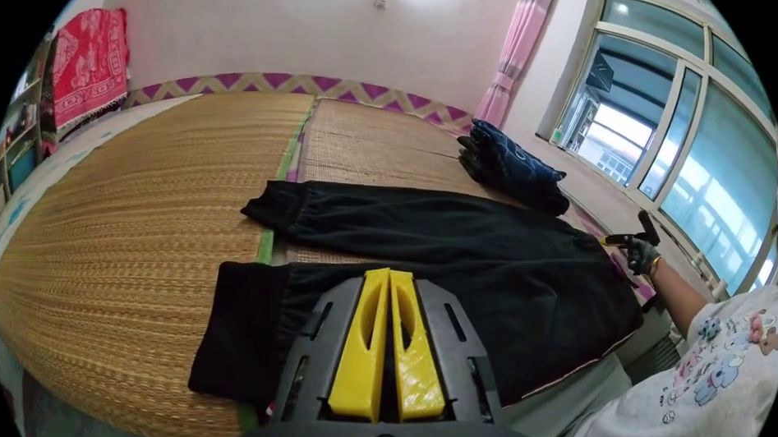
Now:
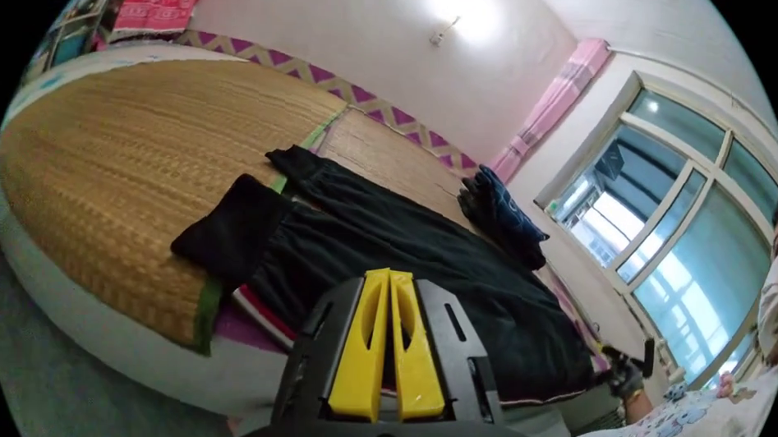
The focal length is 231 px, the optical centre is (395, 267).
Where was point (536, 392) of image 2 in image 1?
[591, 353]
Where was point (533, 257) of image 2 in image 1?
[555, 201]
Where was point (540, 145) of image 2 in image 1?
[525, 75]
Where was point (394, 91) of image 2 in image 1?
[358, 68]
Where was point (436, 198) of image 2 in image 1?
[437, 170]
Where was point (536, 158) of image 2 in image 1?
[524, 90]
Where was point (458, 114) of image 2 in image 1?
[430, 68]
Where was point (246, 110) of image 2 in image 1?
[209, 159]
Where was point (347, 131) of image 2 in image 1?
[322, 129]
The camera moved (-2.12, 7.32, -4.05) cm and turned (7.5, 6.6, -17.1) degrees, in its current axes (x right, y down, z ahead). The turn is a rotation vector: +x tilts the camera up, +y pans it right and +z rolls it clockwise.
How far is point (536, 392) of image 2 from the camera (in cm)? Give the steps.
Same point in image 1: (591, 353)
Lens distortion: too large to triangulate
Estimated depth ≈ 43.2 cm
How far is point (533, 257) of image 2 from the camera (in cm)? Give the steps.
Same point in image 1: (555, 201)
Lens distortion: too large to triangulate
Estimated depth ≈ 87.2 cm
